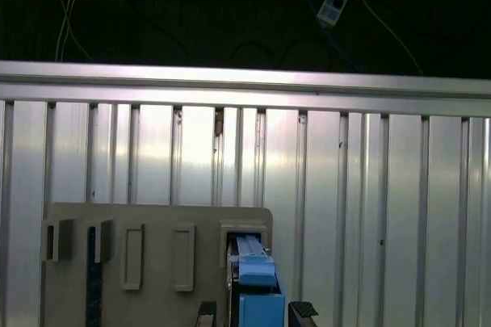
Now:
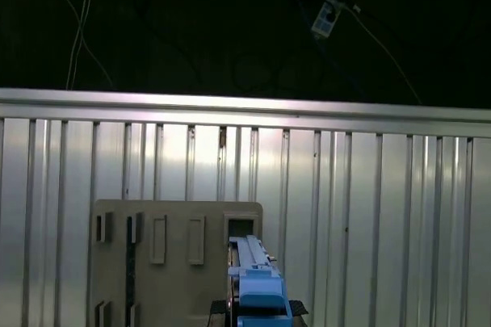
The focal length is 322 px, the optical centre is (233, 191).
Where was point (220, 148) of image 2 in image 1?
[216, 136]
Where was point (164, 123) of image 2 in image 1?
[141, 104]
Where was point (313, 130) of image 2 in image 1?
[339, 112]
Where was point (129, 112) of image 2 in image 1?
[95, 89]
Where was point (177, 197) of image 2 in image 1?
[158, 201]
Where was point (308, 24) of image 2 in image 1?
[313, 11]
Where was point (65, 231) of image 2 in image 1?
[11, 247]
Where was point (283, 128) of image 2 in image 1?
[299, 110]
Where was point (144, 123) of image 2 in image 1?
[114, 103]
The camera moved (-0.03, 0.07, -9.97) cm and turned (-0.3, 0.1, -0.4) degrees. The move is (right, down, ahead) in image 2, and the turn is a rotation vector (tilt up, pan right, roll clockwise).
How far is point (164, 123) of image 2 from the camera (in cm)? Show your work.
Match in image 1: (141, 104)
Lens distortion: small
With the camera's turn undone = (141, 104) rotated by (0.3, -0.1, 0.4) degrees = (141, 102)
Disparity in x = 141 - 164 = -23 px
Pixels from centre = 141 - 233 = -92 px
Depth = (focal length × move right - pixels from centre × move ahead) / disparity = (322 × (-0.03) - (-92) × (-9.97)) / (-23) = (-9.66 - 917.24) / (-23) = -926.9 / (-23) = 40.3 cm
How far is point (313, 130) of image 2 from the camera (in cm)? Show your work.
Match in image 1: (339, 112)
Lens distortion: small
With the camera's turn undone = (339, 112) rotated by (0.3, -0.1, 0.4) degrees = (339, 111)
Disparity in x = 339 - 313 = 26 px
Pixels from centre = 339 - 233 = 106 px
Depth = (focal length × move right - pixels from centre × move ahead) / disparity = (322 × (-0.03) - 106 × (-9.97)) / 26 = (-9.66 - (-1056.82)) / 26 = 1047.16 / 26 = 40.3 cm
